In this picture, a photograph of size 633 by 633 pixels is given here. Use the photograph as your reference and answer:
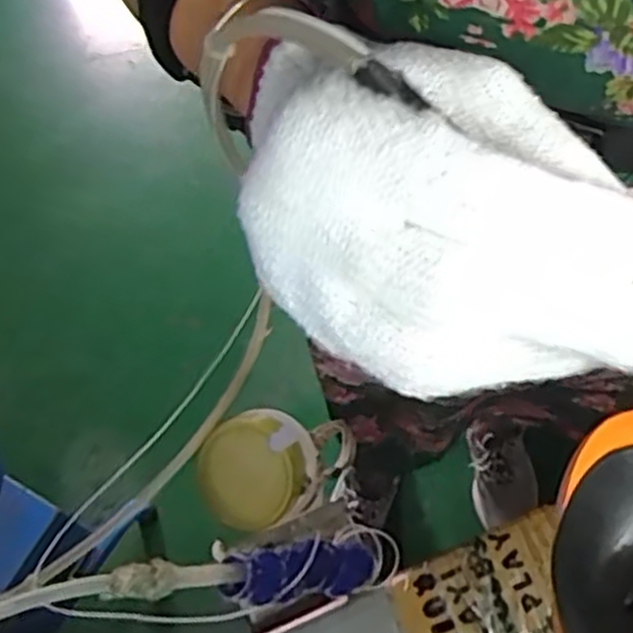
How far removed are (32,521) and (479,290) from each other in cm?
97.2

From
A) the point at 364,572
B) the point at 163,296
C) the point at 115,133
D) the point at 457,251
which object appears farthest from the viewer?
the point at 115,133

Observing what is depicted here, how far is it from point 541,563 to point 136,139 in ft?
4.39

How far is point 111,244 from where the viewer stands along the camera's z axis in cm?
150.9

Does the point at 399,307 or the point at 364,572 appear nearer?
the point at 399,307

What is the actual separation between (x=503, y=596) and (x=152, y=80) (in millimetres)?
1423

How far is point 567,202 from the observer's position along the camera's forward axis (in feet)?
0.55

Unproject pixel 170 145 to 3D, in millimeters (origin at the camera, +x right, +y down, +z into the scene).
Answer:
(-310, -374, 1628)

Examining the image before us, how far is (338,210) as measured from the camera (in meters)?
0.17

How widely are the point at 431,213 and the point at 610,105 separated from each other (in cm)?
10.3

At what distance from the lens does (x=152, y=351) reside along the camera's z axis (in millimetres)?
1384

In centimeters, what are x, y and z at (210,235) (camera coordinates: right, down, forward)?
(-20.8, -17.2, 155.1)

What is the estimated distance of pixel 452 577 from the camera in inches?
20.01

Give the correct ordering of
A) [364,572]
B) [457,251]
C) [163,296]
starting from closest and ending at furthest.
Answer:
[457,251] → [364,572] → [163,296]

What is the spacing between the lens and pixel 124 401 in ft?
4.33

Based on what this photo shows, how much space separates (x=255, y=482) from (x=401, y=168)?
41.2 cm

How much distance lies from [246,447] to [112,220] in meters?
1.09

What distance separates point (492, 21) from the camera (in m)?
0.20

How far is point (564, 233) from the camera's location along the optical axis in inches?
6.66

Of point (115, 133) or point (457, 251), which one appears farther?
point (115, 133)

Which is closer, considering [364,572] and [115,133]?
[364,572]

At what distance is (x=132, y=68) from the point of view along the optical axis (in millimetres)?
1656

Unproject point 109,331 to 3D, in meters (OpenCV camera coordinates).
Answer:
(-0.349, 0.013, 1.375)
